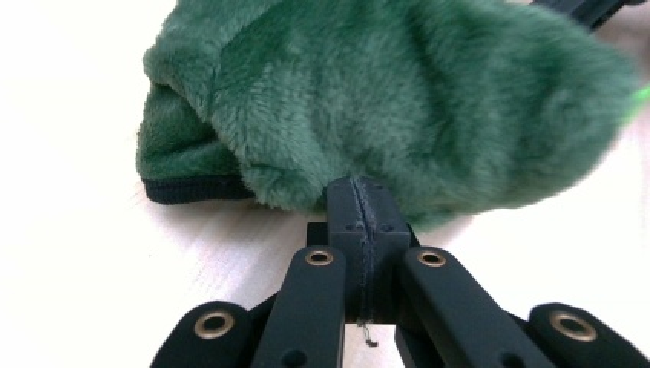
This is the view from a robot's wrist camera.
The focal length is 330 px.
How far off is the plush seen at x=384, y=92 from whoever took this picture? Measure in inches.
3.9
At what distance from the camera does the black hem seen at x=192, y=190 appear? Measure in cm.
12.2
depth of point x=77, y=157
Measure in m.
0.149
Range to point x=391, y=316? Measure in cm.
8.0
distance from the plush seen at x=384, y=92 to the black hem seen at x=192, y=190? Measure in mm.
76
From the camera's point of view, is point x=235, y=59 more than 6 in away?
No.
